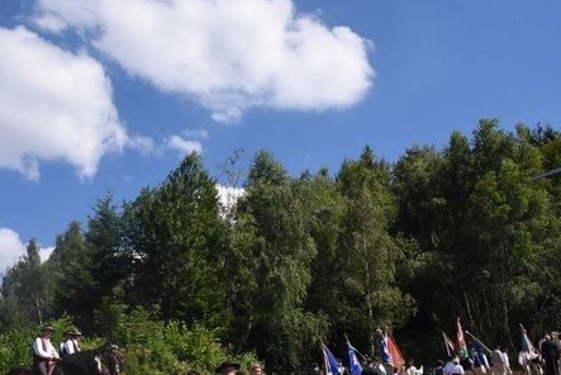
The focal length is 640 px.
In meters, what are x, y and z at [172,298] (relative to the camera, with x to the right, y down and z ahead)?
(-6.60, 6.79, 38.80)

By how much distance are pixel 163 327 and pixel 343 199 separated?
51.6 feet

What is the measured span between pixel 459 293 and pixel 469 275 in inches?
116

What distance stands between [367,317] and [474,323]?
28.7ft

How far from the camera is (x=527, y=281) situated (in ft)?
131

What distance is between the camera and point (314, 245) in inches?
1528

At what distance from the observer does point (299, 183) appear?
4133cm

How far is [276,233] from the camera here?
38424mm

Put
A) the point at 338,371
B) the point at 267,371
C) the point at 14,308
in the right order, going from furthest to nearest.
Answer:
the point at 14,308
the point at 267,371
the point at 338,371

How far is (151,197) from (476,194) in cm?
2046

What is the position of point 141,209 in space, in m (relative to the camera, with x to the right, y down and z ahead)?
(-9.04, 1.45, 41.25)

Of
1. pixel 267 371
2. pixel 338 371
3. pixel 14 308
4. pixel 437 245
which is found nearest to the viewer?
pixel 338 371

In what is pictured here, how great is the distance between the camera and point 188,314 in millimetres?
37381

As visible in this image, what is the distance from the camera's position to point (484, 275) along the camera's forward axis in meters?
41.0

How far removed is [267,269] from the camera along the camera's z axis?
37.5 meters

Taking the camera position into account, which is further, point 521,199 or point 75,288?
point 75,288

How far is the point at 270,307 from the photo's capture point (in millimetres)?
36842

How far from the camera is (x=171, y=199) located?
41.1 metres

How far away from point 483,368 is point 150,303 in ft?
65.7

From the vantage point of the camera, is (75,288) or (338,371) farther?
(75,288)

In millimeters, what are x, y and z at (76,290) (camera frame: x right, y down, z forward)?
(-15008, 7600, 46268)

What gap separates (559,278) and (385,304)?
1045 centimetres

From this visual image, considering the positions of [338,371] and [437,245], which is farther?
[437,245]
